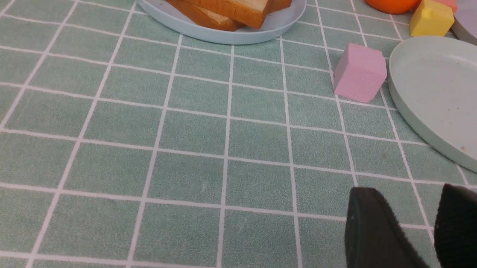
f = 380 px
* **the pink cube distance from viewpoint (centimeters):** 32.2
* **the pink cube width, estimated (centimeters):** 4.2
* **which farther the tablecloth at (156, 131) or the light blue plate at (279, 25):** light blue plate
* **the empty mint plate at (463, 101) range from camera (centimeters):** 37.1
